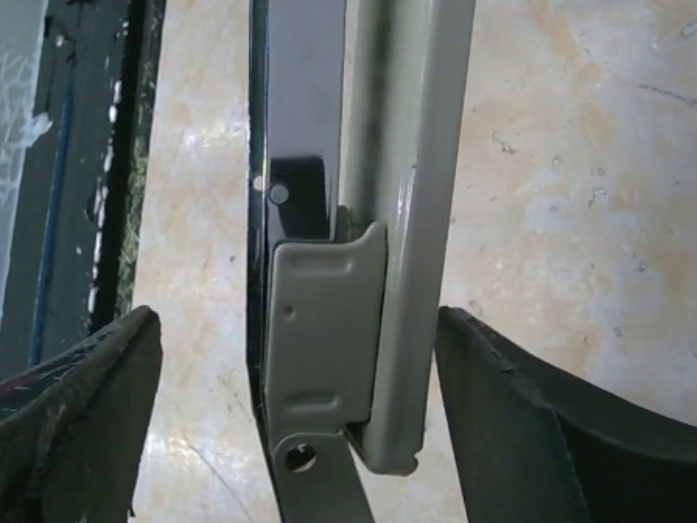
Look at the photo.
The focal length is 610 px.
In this image, the depth of pixel (397, 200) is roughly 112 mm.
The depth of pixel (489, 302) is 226 mm.
Taking depth into account, pixel (10, 491) and pixel (489, 302) are 182 mm apart.
Pixel (61, 238) lies at roughly 415 mm from the camera.
In terms of distance to the camera, between pixel (171, 58) and pixel (10, 491) the larger belongs to pixel (171, 58).
Of pixel (371, 346) and pixel (213, 372), the one sitting further away is pixel (213, 372).
